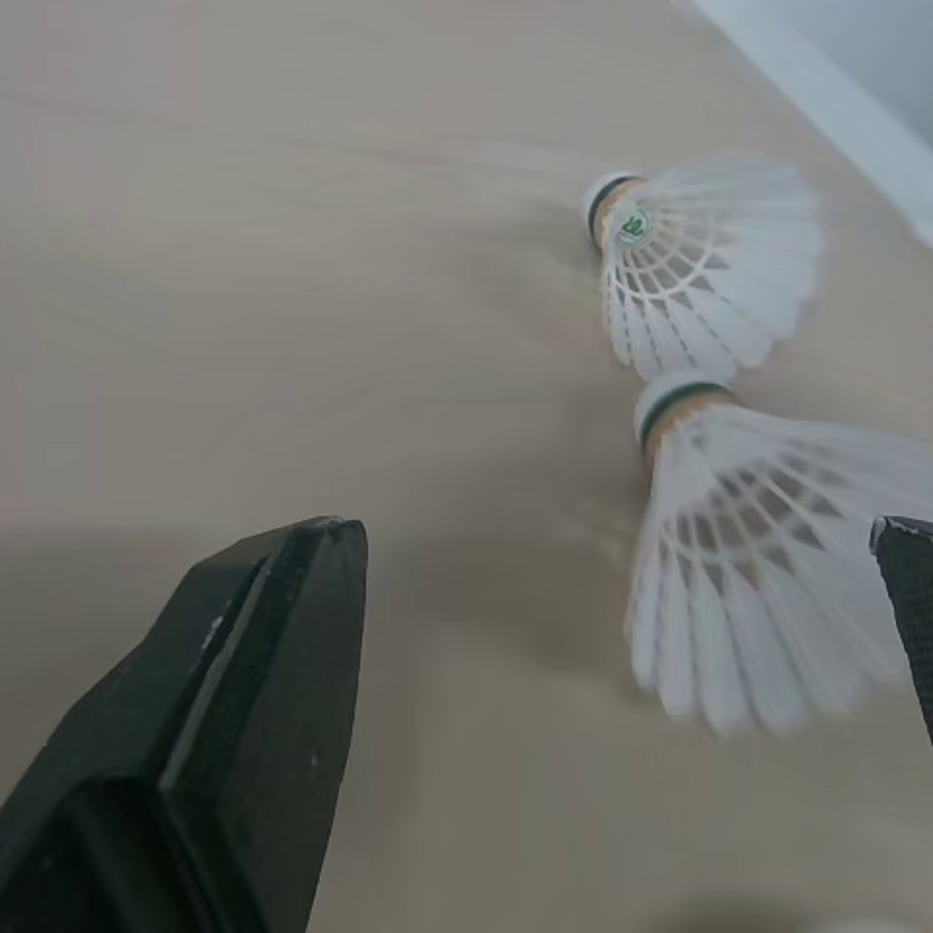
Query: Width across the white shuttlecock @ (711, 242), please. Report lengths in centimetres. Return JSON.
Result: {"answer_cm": 6.4}
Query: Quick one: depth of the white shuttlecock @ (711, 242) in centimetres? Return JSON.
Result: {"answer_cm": 22.0}
